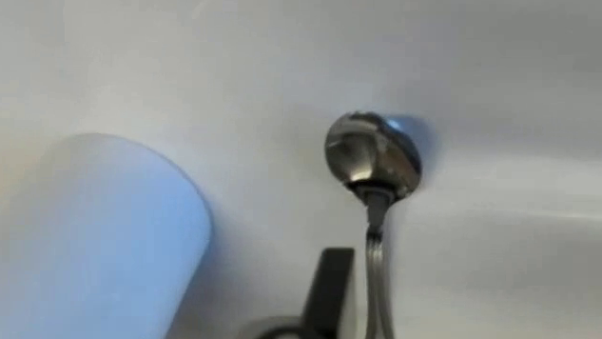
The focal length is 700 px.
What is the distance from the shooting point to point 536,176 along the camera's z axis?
24.1cm

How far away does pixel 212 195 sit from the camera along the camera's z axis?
0.958 ft

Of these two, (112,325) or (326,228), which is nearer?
(112,325)

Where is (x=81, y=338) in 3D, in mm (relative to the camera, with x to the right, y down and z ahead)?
(-68, 54, 231)

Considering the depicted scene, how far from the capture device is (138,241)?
266 millimetres

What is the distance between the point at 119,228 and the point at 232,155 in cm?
4.9

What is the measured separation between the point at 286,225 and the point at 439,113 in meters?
0.086

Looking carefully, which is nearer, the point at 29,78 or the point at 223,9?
the point at 223,9

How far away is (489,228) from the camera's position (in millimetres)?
261

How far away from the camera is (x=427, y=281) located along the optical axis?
0.287 metres

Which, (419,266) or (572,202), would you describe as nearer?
(572,202)

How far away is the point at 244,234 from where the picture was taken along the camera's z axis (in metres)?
0.301

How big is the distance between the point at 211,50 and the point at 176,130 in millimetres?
41

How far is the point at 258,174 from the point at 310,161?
2.4cm

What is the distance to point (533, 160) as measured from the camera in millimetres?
238

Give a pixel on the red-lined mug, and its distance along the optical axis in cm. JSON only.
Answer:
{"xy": [63, 259], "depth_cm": 23.8}

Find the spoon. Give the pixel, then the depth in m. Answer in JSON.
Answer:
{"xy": [373, 187], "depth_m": 0.250}

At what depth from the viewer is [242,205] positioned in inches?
11.45

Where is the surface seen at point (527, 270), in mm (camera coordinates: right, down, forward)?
(90, 41, 268)
